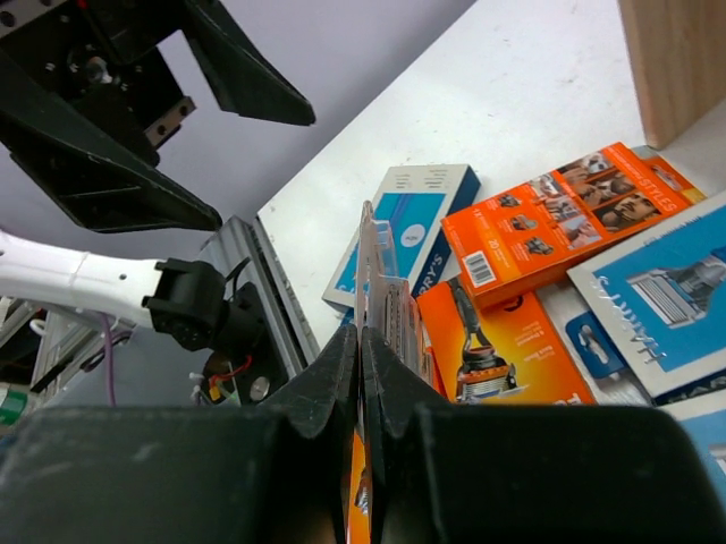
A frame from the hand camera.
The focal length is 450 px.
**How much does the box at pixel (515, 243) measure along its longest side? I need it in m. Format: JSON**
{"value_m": 0.197}

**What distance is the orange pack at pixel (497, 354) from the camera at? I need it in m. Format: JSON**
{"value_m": 0.361}

